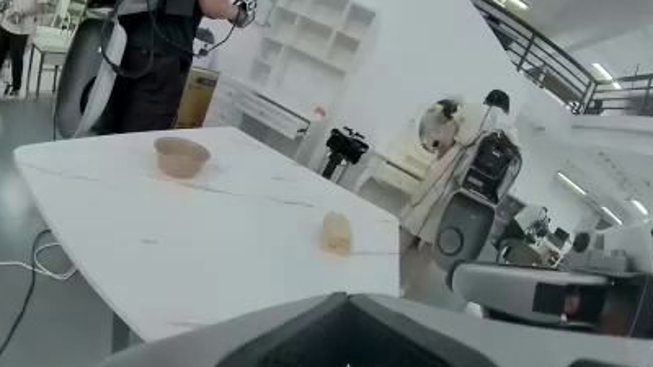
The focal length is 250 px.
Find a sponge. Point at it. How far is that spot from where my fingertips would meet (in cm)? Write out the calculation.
Where the fingertips would meet: pixel (364, 289), depth ≈ 11.0 cm
Sponge: pixel (335, 235), depth ≈ 47.4 cm
Ahead = object depth - fingertip depth = 47.4 - 11.0 = 36.4 cm
Right of the fingertips ≈ -3.2 cm
Down from the fingertips ≈ 6.4 cm
Straight-line distance = √(ahead² + right² + down²) = √(36.4² + (-3.2)² + 6.4²) = 37.1 cm
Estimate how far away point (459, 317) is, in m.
0.071
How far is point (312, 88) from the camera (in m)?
2.400
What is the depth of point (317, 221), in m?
0.562
